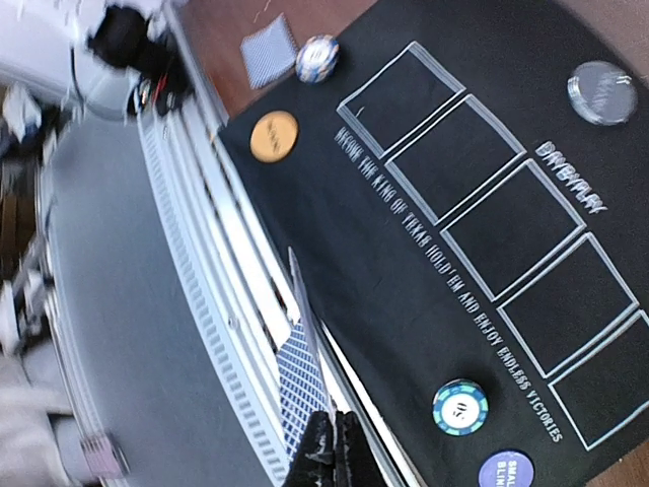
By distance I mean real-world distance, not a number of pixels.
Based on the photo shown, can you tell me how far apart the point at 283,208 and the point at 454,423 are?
0.237 metres

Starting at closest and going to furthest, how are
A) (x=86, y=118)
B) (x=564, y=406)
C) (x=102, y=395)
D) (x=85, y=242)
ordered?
(x=564, y=406) → (x=102, y=395) → (x=85, y=242) → (x=86, y=118)

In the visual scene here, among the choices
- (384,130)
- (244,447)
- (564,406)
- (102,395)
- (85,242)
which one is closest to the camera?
(564,406)

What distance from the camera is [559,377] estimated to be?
21.2 centimetres

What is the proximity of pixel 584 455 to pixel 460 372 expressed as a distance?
0.138m

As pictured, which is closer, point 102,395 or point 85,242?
point 102,395

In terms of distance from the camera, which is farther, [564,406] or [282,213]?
[282,213]

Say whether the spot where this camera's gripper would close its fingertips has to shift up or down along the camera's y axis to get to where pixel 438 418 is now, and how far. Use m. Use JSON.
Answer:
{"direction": "down", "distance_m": 0.076}

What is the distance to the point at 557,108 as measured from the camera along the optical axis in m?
0.233

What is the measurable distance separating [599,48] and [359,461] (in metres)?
0.366

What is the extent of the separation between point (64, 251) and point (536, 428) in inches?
29.73

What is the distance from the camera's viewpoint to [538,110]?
240 millimetres

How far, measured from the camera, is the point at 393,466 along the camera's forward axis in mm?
261

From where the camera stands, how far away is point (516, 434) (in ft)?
0.719

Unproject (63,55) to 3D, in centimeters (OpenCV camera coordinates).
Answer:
(-51.5, -35.9, 45.8)

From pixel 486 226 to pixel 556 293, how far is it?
78 mm

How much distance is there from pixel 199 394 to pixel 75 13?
0.481 metres

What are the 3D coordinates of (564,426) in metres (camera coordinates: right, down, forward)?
(0.187, 0.148, 0.202)

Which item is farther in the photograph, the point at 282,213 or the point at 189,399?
the point at 189,399

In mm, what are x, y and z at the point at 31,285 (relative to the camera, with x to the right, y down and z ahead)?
(-655, 99, 556)

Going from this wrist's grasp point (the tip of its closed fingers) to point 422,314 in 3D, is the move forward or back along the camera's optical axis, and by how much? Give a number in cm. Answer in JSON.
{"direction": "forward", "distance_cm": 17.4}

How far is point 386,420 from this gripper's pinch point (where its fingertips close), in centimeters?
20.4

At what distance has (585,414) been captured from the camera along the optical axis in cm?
19.6

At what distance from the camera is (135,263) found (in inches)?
16.44

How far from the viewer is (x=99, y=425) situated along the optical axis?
0.436 metres

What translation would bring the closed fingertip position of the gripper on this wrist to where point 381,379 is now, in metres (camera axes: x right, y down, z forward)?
(0.042, 0.061, 0.178)

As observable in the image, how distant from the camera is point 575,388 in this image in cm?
20.4
